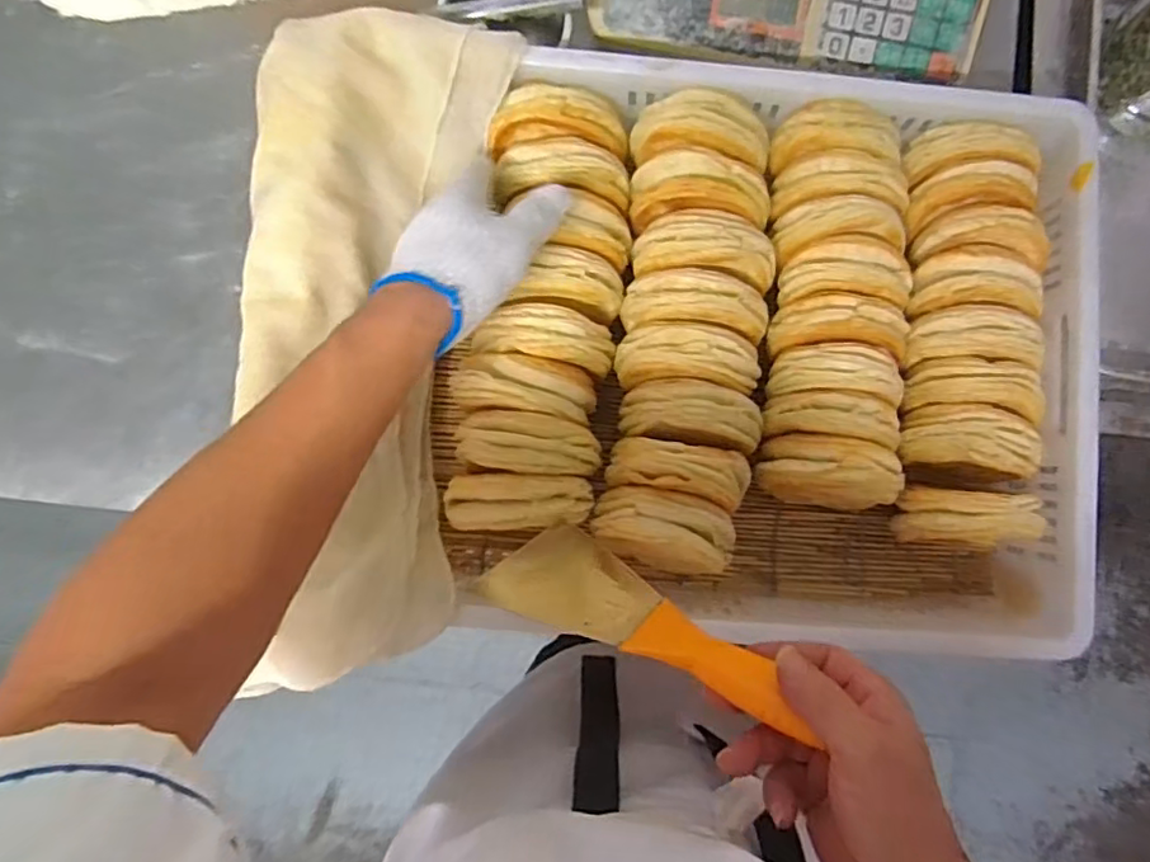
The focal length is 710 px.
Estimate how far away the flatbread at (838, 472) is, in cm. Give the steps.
Edges: (756, 464), (904, 482)
Actual span ~ 11.4 cm
Span in the image = sqrt((904 - 756)**2 + (482 - 464)**2) = 149 px
Distance = focal length * actual span / span in the image = 710 * 11.4 / 149 = 54.3 cm
